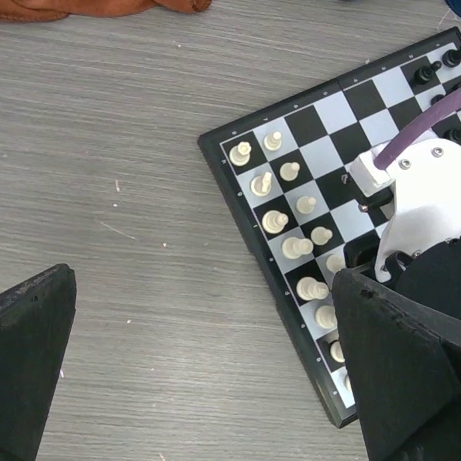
Measured only along the gripper's pointing direction, how far away from the fingertips is the white pawn at <240, 153>?
[A] 19.3cm [B] 9.3cm
Answer: [A]
How big is the gap between the gripper tips and the board at <346, 115>?
[A] 30.4cm [B] 56.9cm [C] 16.3cm
Answer: [A]
Estimate the left/right move needed to align the gripper with the white pawn at <240, 153>.
[A] 2.8cm right [B] 2.8cm left
Answer: [A]
